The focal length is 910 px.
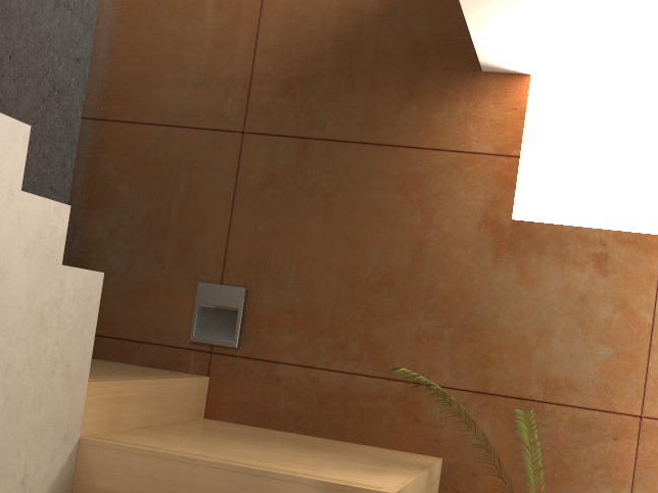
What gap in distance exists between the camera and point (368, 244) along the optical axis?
3.81 meters

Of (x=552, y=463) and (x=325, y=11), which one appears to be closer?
(x=552, y=463)

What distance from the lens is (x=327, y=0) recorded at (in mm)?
3990

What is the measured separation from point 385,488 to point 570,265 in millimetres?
1336

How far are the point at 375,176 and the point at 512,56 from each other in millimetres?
743

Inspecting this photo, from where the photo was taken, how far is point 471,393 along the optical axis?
3.62 meters

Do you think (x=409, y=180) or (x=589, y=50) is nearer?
(x=589, y=50)

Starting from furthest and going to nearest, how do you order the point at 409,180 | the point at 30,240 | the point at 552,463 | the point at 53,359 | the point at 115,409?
the point at 409,180
the point at 552,463
the point at 115,409
the point at 53,359
the point at 30,240

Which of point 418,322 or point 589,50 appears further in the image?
point 418,322

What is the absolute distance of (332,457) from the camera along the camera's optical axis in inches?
127

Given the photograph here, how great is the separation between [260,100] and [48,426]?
5.92ft

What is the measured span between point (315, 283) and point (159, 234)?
0.75 meters

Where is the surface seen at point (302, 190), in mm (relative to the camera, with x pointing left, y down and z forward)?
(110, -239, 3915)

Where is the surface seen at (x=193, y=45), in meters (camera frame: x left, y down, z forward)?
(0.60, -0.89, 4.13)

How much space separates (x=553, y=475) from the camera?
3.49m

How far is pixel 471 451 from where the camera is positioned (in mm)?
3587

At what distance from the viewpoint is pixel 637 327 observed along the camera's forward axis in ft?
11.4

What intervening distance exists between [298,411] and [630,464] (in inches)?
53.5

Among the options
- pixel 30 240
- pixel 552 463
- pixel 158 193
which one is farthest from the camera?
pixel 158 193

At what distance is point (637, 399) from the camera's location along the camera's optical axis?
344cm

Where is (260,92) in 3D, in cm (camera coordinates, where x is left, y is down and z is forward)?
(30, -67, 402)

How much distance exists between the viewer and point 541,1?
294 cm

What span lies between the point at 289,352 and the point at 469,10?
5.20ft
